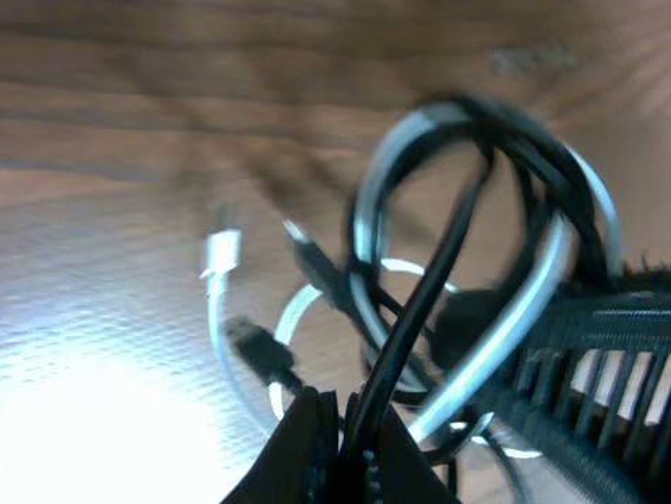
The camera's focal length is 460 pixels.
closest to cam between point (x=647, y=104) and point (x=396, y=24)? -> It's point (x=396, y=24).
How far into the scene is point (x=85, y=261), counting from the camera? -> The depth is 17.9 cm.
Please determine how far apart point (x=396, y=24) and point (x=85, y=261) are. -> roughly 18.4 cm
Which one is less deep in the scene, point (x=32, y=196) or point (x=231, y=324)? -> It looks like point (x=32, y=196) is nearer.
